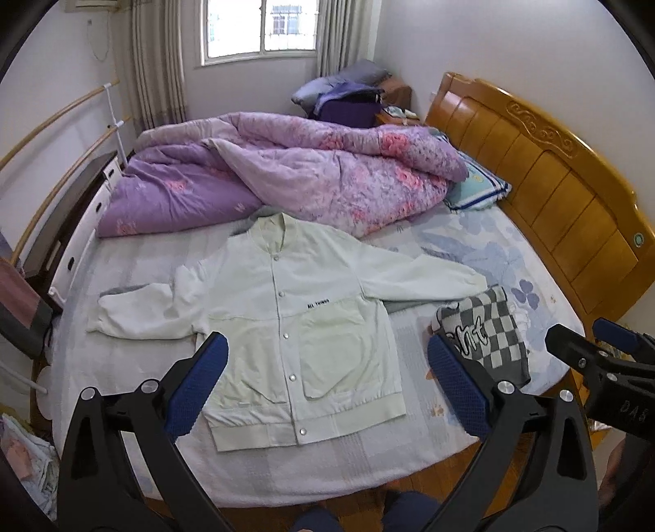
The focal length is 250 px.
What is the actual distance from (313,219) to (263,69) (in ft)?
8.35

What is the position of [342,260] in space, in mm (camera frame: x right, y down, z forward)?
(49, -19, 787)

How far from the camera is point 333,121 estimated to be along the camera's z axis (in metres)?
1.88

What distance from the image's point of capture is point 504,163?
39.80 inches

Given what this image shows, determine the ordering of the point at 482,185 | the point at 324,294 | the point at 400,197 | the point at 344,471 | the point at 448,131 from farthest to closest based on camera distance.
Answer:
the point at 448,131 > the point at 482,185 > the point at 400,197 > the point at 324,294 > the point at 344,471

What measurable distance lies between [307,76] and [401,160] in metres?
2.37

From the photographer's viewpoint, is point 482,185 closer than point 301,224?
No

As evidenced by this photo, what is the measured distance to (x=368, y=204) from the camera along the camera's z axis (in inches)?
33.42

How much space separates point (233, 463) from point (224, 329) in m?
0.35

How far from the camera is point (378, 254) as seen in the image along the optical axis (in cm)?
83.5

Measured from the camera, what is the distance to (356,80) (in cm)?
191.4

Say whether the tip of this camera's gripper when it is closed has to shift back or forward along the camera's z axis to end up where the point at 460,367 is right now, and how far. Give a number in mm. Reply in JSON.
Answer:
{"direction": "back", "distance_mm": 43}

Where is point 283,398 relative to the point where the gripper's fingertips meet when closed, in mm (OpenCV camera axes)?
(-97, 263, 383)

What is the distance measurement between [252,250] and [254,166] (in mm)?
324

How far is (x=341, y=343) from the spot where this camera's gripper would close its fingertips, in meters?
0.52

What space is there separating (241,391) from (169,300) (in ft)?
1.13

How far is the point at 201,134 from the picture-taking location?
106.7 centimetres

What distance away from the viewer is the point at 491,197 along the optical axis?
103.5 cm

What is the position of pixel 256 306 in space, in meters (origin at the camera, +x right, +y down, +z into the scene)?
(-0.192, 0.107, 0.664)

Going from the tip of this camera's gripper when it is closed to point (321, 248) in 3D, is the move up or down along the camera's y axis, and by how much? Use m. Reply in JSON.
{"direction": "up", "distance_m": 0.093}

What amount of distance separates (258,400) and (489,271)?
89.4 cm

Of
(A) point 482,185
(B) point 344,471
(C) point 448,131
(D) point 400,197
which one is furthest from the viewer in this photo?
(C) point 448,131

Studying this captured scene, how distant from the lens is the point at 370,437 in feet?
1.58

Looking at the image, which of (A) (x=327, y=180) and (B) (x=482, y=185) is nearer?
(A) (x=327, y=180)

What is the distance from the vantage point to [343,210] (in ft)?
2.79

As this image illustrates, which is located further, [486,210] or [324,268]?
[486,210]

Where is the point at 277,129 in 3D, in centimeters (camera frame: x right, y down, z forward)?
(-24.5, -67.7, 110.3)
